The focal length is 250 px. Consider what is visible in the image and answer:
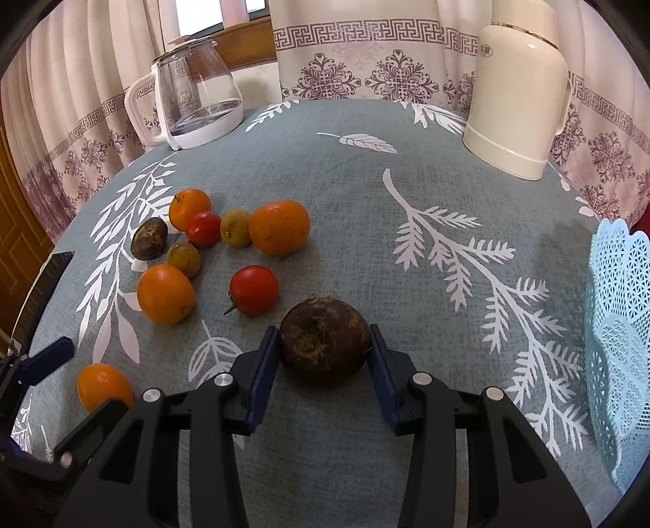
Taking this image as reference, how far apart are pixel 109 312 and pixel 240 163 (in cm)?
20.9

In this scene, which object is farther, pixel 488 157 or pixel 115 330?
pixel 488 157

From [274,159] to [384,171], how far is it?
122 millimetres

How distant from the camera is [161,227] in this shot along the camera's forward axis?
0.178 meters

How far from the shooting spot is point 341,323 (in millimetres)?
102

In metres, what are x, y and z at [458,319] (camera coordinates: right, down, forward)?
(0.076, 0.029, 0.124)

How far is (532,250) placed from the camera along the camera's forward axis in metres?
0.147

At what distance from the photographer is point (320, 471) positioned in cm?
8.4

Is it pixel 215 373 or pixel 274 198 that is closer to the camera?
pixel 215 373

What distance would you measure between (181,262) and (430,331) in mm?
161

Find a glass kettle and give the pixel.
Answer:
(195, 106)

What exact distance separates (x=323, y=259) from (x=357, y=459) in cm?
11.9

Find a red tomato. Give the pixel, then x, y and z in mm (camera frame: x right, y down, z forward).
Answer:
(254, 289), at (-37, 12, 130)

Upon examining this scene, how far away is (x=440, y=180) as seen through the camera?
0.671 feet

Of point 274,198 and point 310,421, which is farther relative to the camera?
point 274,198

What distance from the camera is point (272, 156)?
0.258m

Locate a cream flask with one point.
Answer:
(518, 89)

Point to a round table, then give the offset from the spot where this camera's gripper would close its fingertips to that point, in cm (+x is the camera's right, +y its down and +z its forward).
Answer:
(345,183), offset (1.9, -11.0, 8.0)

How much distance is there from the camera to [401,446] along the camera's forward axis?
8.8cm

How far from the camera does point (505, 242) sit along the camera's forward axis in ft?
0.506

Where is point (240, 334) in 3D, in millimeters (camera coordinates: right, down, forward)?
(-47, 37, 133)

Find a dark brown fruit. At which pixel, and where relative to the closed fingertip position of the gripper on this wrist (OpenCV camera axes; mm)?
[325, 339], offset (0, -7, -29)

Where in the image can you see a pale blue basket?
(622, 349)
